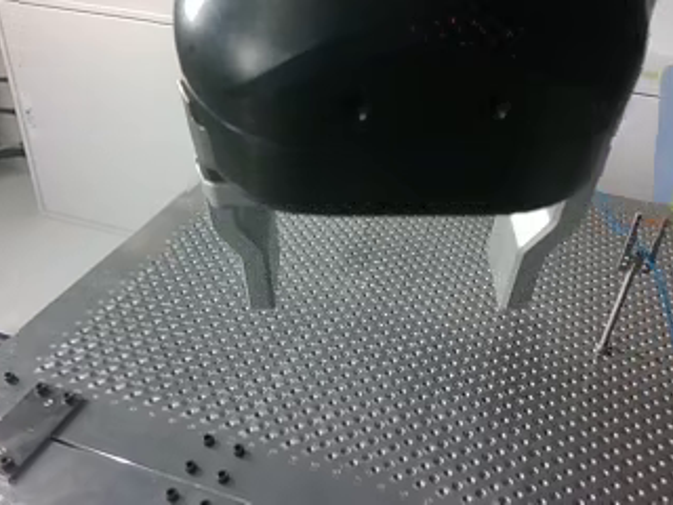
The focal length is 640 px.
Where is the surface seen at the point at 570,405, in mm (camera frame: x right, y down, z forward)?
(232, 151, 628)

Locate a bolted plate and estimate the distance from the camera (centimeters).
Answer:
(19, 432), 55.6 centimeters

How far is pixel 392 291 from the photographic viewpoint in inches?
30.32

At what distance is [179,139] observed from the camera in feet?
5.99

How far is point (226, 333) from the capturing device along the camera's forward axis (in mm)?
689

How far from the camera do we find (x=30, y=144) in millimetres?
2035

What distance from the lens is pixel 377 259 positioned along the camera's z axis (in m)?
0.82

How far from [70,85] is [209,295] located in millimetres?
1385

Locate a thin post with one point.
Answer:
(619, 306)

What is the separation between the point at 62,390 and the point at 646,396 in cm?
57.3

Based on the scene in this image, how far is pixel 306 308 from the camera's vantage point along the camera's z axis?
2.402 ft

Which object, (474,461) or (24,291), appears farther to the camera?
(24,291)

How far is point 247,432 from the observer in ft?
1.89

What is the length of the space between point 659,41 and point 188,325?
0.93m

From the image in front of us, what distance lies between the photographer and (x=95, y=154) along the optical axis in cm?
197.1

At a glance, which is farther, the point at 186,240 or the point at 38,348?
the point at 186,240

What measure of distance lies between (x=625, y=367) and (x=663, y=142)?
60.4cm

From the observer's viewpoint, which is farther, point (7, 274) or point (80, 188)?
point (80, 188)

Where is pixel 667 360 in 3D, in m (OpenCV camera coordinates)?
(0.358, 0.117, 0.691)
